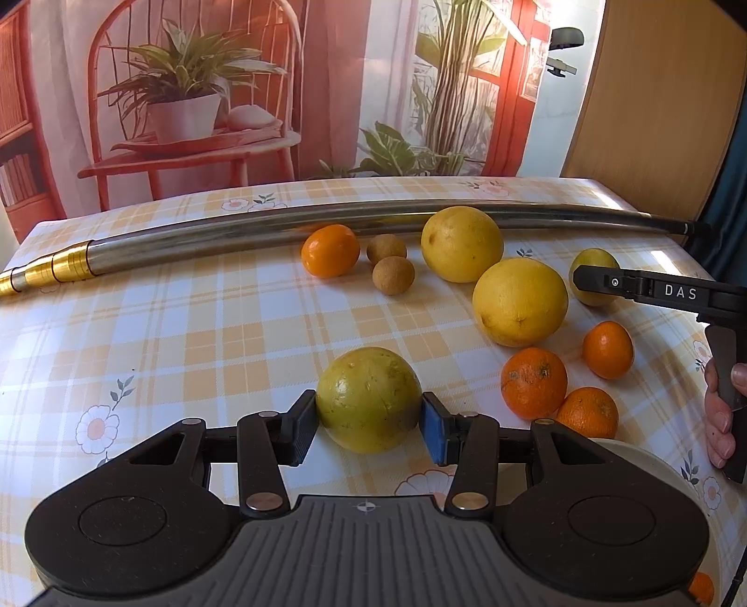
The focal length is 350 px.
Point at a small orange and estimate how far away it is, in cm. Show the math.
Pixel: (330, 251)
Edge pixels: (302, 263), (357, 241)
Apparent size = √((357 - 302)² + (263 - 241)²) = 59 px
Actual size ≈ 4.0 cm
Depth = focal length × actual size / apparent size = 350 × 4.0 / 59 = 23.7 cm
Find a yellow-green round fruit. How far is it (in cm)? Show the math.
Pixel: (369, 391)
Edge pixels: (368, 347), (368, 453)
Apparent size = 453 - 347 = 106 px
Actual size ≈ 4.3 cm
Depth = focal length × actual size / apparent size = 350 × 4.3 / 106 = 14.2 cm
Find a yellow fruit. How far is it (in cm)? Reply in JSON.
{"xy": [519, 300], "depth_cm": 18.1}
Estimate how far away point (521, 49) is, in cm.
50.8
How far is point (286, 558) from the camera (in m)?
0.045
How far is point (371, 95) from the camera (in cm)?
56.3
